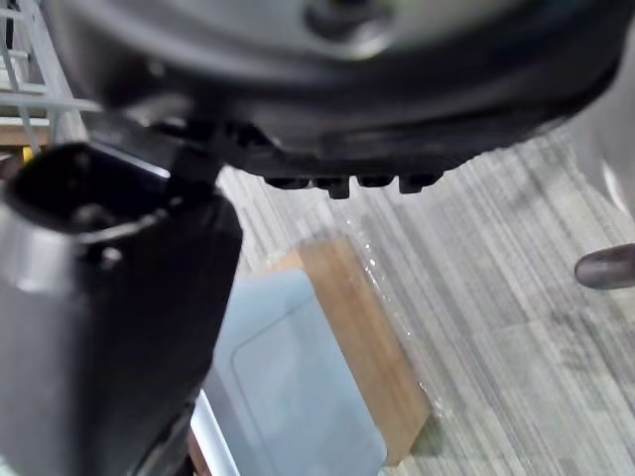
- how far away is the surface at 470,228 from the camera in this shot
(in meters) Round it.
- ~0.65 m
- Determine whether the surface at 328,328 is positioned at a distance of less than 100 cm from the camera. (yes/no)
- yes
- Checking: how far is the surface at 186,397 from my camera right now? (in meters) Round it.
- ~0.07 m
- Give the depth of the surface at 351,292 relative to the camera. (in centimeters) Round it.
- ~82 cm
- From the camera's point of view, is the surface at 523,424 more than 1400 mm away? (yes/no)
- no
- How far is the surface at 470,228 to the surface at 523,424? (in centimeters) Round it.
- ~48 cm
